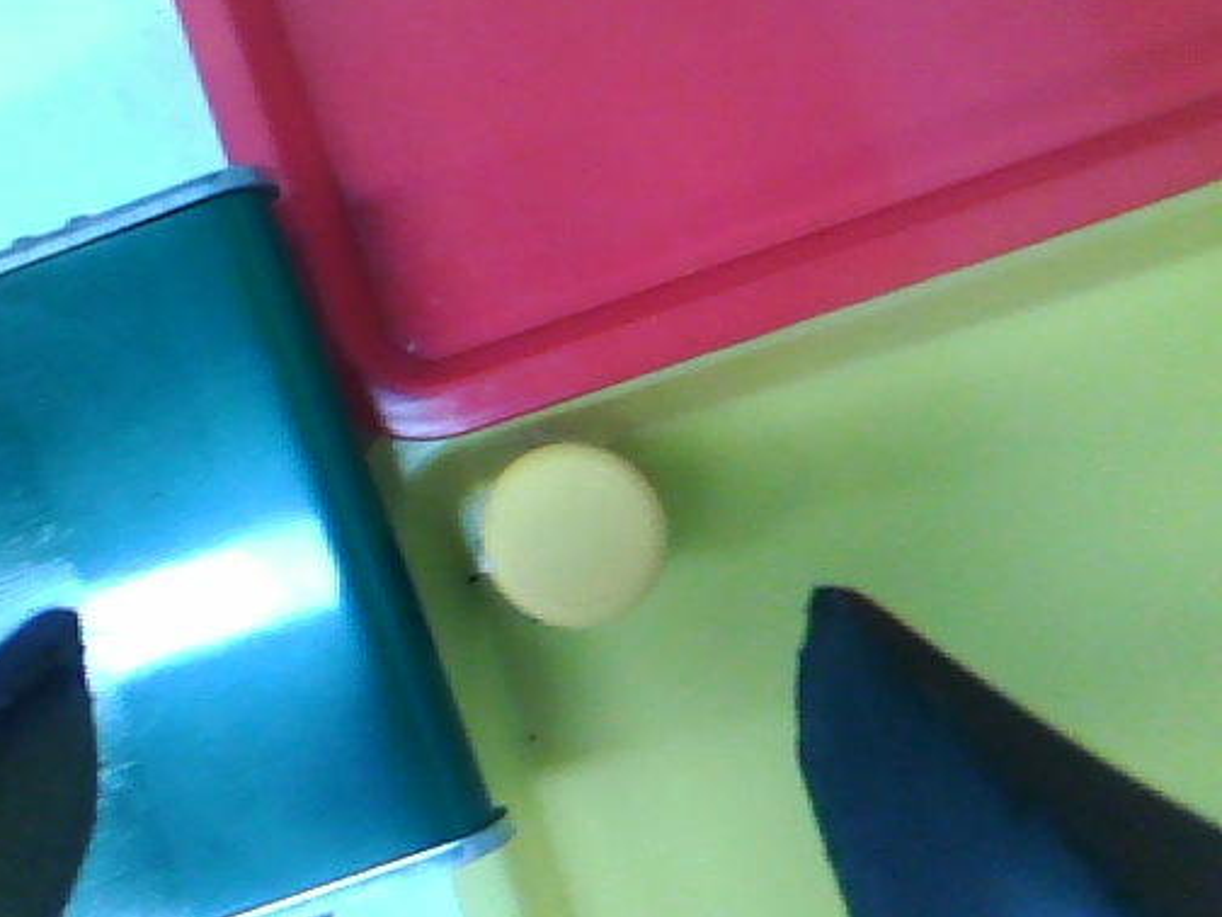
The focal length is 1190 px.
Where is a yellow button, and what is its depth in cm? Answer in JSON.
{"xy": [566, 534], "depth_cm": 24.2}
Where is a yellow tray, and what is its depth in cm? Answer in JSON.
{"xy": [958, 466], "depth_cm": 31.0}
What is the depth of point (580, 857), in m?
0.308
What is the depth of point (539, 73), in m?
0.331
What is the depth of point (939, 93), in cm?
32.0
